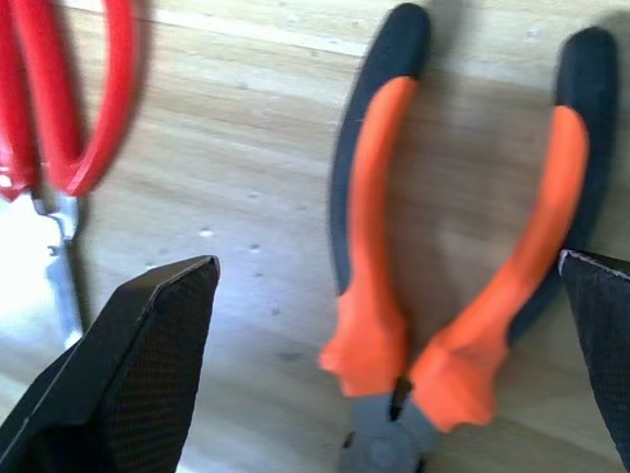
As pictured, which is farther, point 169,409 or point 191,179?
point 191,179

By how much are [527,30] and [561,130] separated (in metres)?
0.03

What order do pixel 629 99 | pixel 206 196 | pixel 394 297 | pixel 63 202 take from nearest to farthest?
pixel 629 99 → pixel 394 297 → pixel 206 196 → pixel 63 202

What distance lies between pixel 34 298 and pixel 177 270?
0.402 ft

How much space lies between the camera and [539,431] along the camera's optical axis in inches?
4.64

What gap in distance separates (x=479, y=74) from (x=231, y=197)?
7.4 cm

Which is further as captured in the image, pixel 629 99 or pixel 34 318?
pixel 34 318

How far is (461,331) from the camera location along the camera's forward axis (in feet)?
0.38

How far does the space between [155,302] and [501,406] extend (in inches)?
3.48

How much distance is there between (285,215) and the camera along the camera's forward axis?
139mm

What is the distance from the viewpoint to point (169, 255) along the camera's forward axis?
15.9 centimetres

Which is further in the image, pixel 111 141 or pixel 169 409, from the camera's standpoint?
pixel 111 141

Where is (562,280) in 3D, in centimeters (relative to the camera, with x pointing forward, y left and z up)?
(10.7, -5.4, -1.0)

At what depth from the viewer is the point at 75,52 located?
16.3cm

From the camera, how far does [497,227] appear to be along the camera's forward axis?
0.12 meters

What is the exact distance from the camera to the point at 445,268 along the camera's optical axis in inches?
4.79

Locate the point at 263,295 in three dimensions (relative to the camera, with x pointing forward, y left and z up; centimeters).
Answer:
(14.7, 1.5, -1.7)

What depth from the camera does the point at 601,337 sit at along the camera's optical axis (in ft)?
0.27

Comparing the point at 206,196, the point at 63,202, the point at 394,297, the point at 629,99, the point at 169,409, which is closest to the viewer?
the point at 169,409

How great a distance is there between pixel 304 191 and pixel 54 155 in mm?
86

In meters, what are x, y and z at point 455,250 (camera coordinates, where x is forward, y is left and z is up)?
(0.120, -0.034, -0.003)

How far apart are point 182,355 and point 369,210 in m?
0.06

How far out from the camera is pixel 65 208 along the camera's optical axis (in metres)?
0.17
